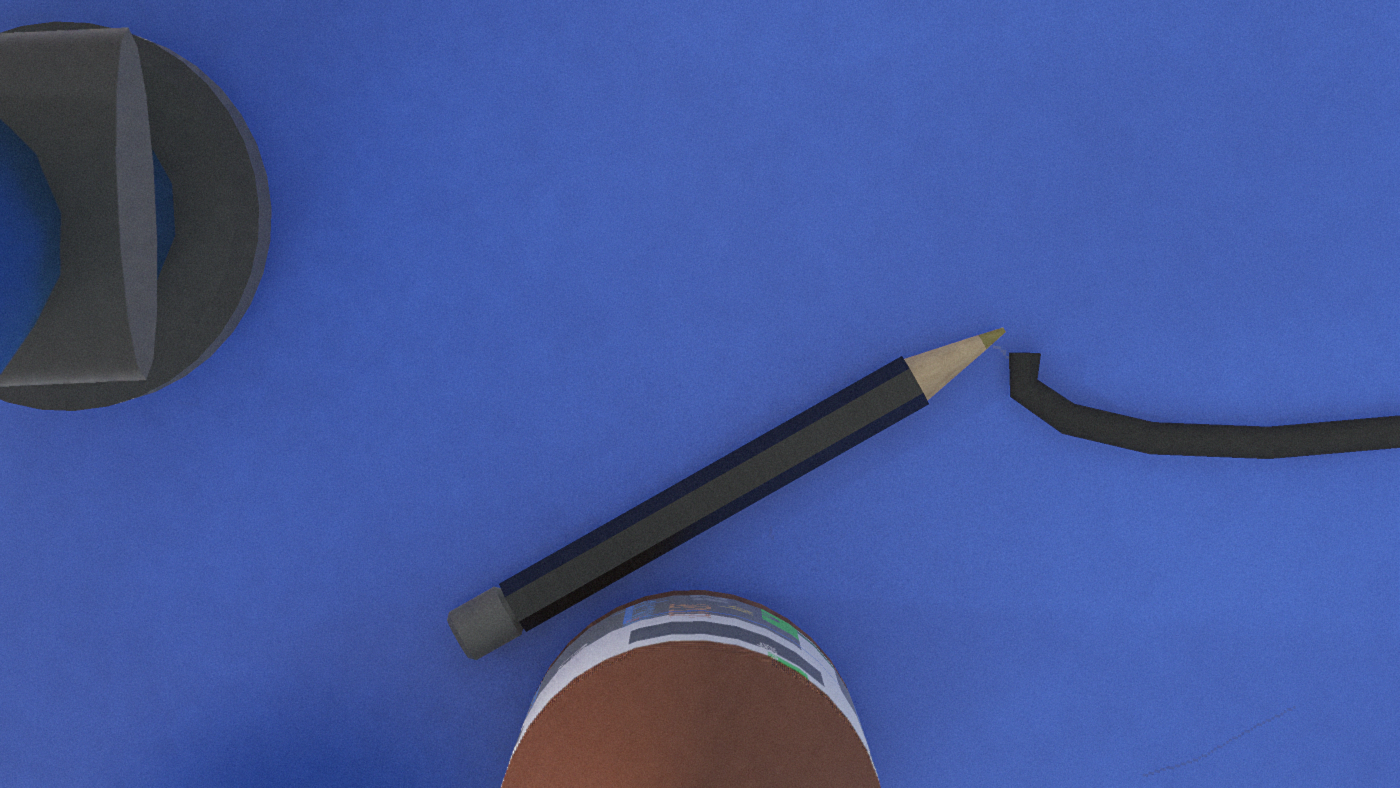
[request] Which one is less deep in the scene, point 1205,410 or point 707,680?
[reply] point 707,680
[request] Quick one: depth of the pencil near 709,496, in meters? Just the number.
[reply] 0.958
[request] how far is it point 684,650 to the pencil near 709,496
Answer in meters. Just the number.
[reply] 0.133
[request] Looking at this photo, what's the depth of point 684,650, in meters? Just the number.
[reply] 0.827
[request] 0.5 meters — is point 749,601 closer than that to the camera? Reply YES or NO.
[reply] NO
